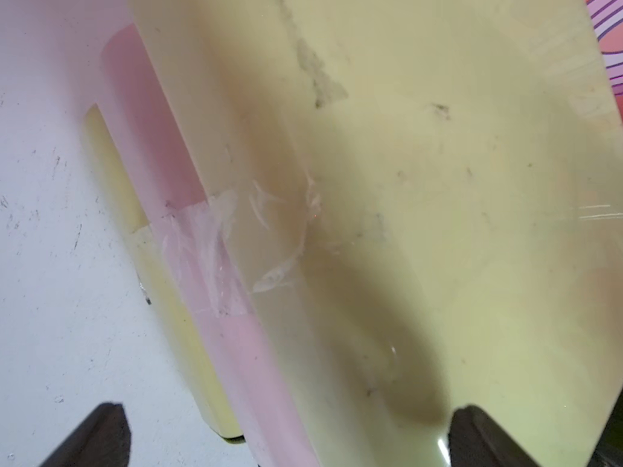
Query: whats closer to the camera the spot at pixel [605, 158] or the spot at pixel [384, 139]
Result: The spot at pixel [384, 139] is closer to the camera.
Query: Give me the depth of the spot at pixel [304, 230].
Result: Roughly 9.5 centimetres.
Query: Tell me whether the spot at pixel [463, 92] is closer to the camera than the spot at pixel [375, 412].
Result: No.
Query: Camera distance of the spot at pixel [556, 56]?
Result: 16.2 centimetres or so.
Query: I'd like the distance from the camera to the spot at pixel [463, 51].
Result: About 12.3 centimetres.
